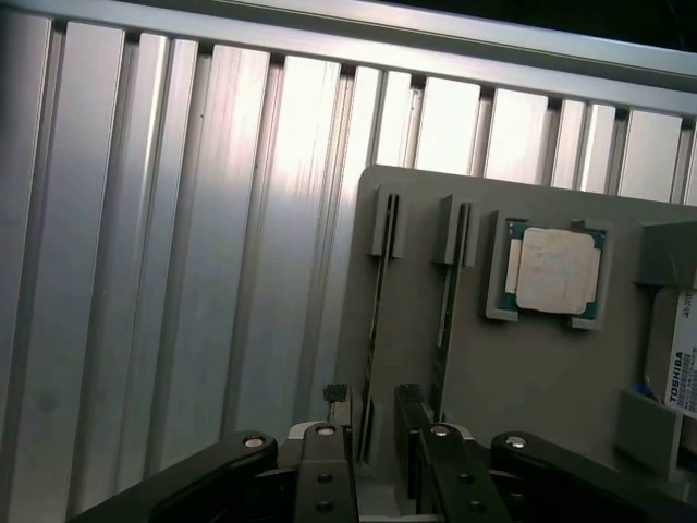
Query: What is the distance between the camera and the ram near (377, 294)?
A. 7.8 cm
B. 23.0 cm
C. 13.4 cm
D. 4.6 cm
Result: B.
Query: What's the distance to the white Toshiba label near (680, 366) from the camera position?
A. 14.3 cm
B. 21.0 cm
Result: B.
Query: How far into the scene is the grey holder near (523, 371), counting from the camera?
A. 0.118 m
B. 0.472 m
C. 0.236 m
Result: C.
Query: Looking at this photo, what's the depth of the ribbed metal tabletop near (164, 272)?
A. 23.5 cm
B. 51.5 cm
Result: A.
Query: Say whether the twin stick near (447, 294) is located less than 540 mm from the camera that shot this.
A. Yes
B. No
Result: A.
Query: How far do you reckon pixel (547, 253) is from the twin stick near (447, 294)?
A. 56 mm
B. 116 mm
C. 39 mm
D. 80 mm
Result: A.
